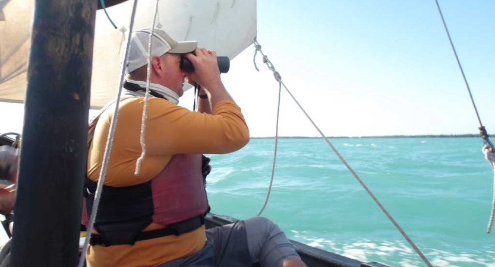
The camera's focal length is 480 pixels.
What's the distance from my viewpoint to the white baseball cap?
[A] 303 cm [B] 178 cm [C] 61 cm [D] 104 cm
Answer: [B]
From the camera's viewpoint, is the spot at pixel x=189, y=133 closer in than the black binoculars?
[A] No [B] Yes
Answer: [B]
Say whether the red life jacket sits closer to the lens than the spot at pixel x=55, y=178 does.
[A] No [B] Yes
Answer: [A]
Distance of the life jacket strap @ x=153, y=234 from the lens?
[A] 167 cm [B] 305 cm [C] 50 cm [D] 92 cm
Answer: [A]
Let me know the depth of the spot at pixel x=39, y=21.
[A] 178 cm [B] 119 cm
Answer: [B]
